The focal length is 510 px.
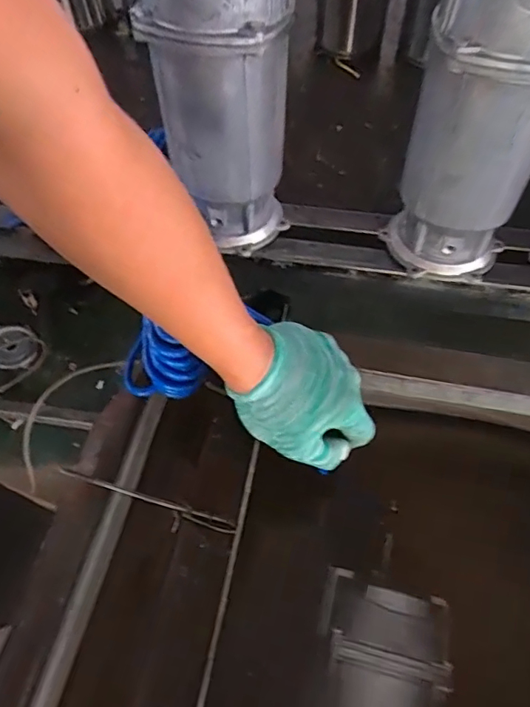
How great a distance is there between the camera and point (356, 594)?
0.48 m

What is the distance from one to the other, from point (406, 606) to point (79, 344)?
1406mm

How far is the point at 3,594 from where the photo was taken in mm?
479

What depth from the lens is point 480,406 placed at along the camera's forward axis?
0.51 m

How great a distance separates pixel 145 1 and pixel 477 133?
11.87 inches

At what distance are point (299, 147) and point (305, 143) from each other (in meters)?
0.01

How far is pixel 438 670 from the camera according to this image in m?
0.44

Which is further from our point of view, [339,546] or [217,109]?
[339,546]

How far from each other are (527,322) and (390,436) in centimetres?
22.2

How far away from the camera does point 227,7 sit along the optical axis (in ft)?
1.27

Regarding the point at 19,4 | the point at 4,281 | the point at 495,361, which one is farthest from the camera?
the point at 4,281

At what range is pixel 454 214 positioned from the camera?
502 millimetres

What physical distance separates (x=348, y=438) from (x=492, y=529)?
23.3 centimetres

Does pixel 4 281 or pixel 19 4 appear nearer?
pixel 19 4

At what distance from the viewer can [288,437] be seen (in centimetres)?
39.6

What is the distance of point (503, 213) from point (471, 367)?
15.7 cm

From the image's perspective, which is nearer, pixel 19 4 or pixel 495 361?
pixel 19 4

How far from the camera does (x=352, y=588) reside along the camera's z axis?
489 mm

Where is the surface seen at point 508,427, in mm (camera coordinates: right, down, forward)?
(265, 81, 547)

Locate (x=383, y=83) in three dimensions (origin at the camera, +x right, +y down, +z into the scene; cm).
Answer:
(19.3, -44.0, 81.0)

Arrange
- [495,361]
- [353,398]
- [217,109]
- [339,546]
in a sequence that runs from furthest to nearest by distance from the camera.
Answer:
1. [339,546]
2. [495,361]
3. [217,109]
4. [353,398]

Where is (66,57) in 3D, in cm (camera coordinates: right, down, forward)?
(-8.0, -12.0, 20.5)

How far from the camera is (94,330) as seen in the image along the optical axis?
5.390ft
